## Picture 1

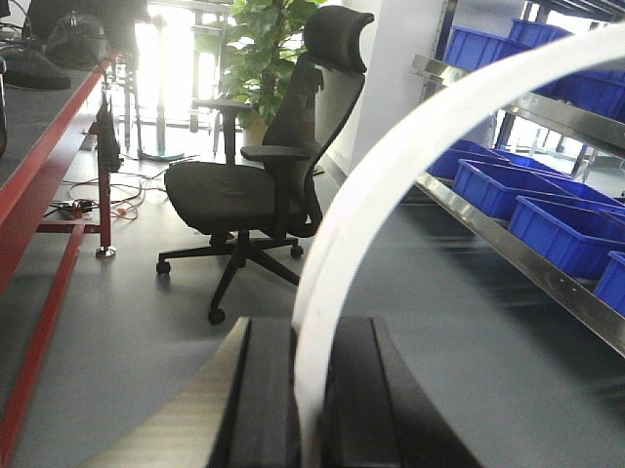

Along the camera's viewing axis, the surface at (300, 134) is 1.8 m out.
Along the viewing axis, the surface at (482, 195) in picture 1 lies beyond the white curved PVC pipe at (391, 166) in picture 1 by 2.0 m.
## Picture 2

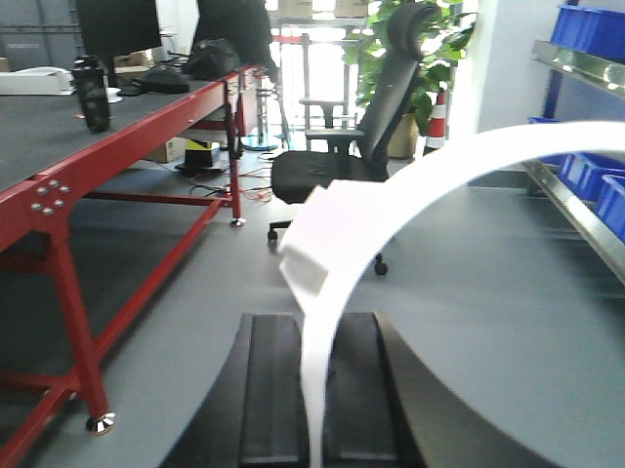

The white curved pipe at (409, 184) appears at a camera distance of 0.1 m.
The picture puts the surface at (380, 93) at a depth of 2.0 m.
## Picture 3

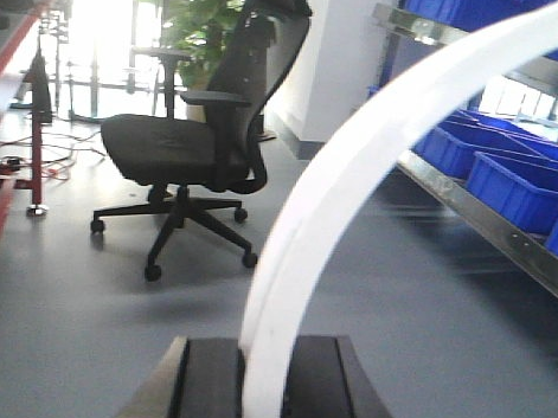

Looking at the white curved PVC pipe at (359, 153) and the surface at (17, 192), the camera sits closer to the white curved PVC pipe at (359, 153).
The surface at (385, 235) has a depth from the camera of 2.5 m.
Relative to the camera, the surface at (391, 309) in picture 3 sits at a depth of 2.1 m.
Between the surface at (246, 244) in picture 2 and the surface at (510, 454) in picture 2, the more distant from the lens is the surface at (246, 244) in picture 2.
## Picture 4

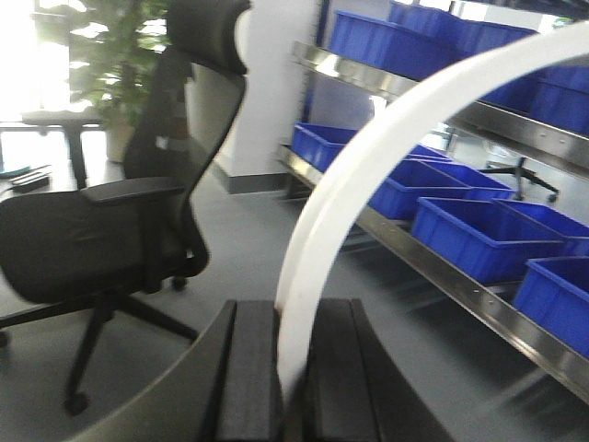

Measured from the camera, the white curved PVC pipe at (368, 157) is 0.1 m away.
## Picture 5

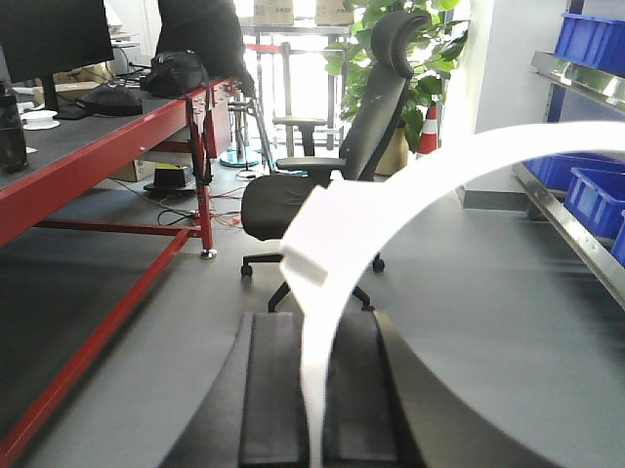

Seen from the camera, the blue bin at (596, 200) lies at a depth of 1.7 m.
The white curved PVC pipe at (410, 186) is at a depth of 0.1 m.
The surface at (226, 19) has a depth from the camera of 2.1 m.
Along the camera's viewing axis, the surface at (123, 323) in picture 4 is 1.6 m out.
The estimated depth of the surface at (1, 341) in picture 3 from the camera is 1.6 m.
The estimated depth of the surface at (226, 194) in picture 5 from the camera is 2.9 m.
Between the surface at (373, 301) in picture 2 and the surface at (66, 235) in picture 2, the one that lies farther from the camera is the surface at (373, 301) in picture 2.
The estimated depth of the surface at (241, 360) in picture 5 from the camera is 0.1 m.
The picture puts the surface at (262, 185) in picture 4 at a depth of 2.6 m.
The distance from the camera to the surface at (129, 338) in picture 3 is 1.7 m.
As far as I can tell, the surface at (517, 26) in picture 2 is 2.5 m from the camera.
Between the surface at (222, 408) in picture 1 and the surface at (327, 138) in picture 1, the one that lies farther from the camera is the surface at (327, 138) in picture 1.
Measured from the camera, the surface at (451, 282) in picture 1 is 2.2 m away.
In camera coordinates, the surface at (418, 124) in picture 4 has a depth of 0.1 m.
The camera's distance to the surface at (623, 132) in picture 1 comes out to 1.5 m.
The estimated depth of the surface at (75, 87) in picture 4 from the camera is 2.4 m.
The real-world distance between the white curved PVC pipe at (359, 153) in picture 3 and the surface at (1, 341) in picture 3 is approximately 1.8 m.
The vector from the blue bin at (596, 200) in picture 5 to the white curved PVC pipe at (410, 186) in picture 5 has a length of 1.9 m.
